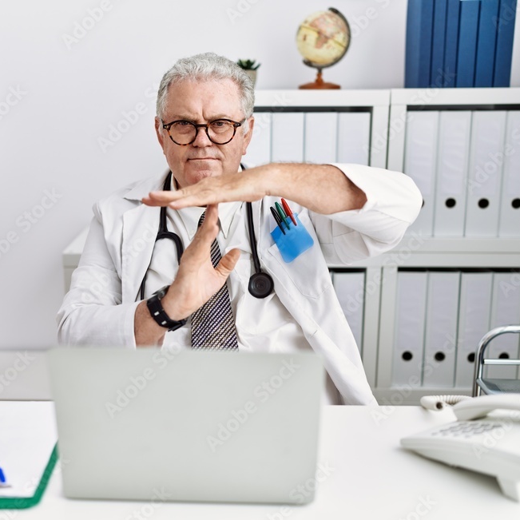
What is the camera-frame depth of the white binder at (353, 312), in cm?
219.3
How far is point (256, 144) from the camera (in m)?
2.086
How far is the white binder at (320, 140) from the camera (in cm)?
208.4
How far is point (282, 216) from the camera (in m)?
1.425
